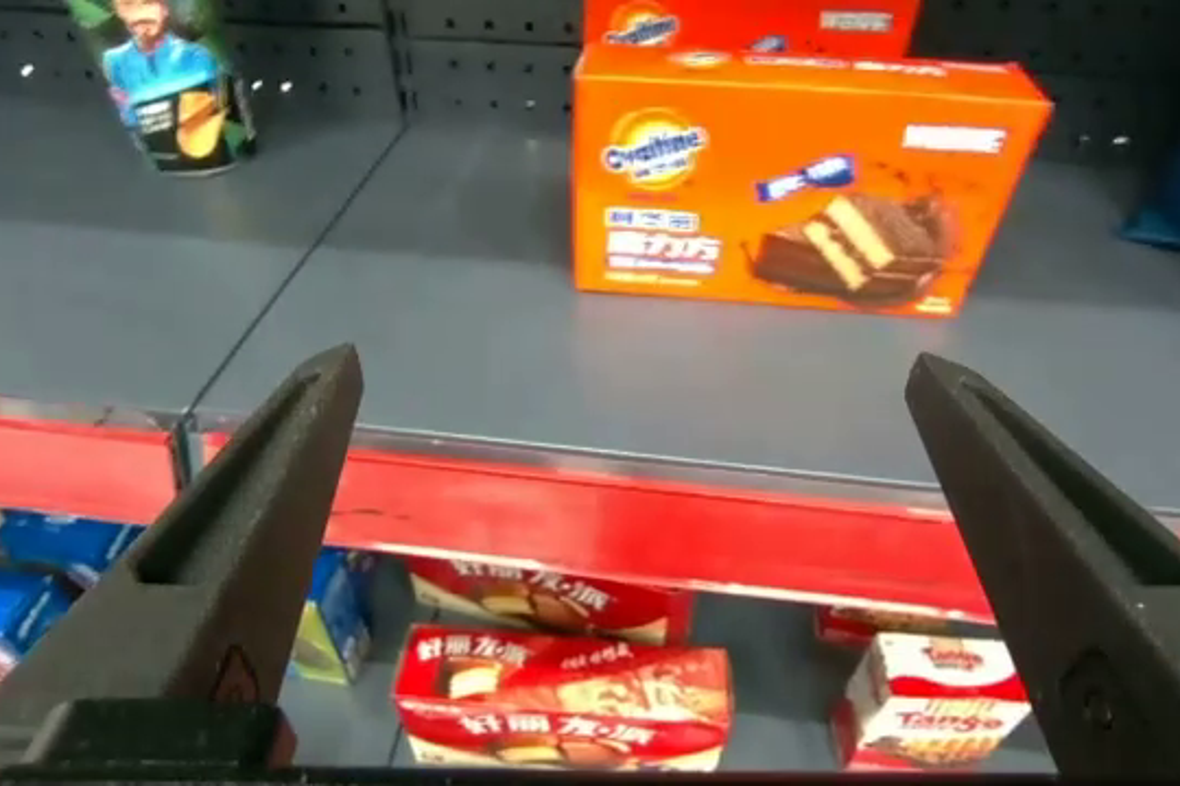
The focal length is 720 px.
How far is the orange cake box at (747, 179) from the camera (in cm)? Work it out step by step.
Physical size ≈ 17.0 cm
Edge pixels: (573, 171), (1010, 192)
Size in pixels = √((1010 − 573)² + (192 − 171)²) = 438 px
Distance from the camera = focal length × physical size ÷ size in pixels = 720 × 17.0 ÷ 438 = 27.9 cm
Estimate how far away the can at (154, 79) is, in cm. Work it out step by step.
Physical size ≈ 6.6 cm
Edge pixels: (114, 99), (226, 46)
Size in pixels = √((226 − 114)² + (99 − 46)²) = 124 px
Distance from the camera = focal length × physical size ÷ size in pixels = 720 × 6.6 ÷ 124 = 38.3 cm
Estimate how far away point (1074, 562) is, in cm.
8.1
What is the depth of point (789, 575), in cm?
26.7
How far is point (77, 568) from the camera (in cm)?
53.6
